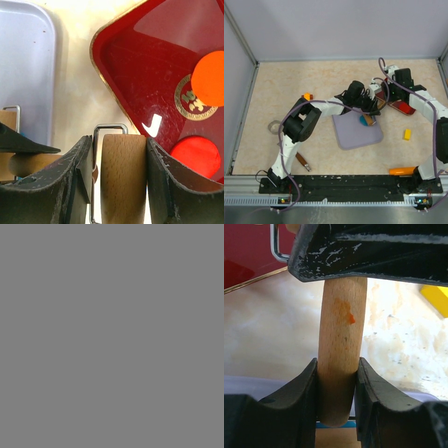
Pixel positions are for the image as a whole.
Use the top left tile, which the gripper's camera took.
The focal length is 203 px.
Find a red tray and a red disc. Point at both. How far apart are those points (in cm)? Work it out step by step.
Red tray: pixel (137, 84), depth ≈ 23.3 cm
Red disc: pixel (195, 155), depth ≈ 23.8 cm
Gap across the image ≈ 10.8 cm
Depth gap = 23.8 − 23.3 = 0.5 cm
Straight-line distance = √(gap across the image² + depth gap²) = √(10.8² + 0.5²) = 10.8 cm
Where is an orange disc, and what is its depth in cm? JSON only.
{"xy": [217, 77], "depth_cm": 23.0}
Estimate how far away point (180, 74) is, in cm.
23.3
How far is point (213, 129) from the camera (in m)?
0.24
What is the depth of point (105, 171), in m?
0.11
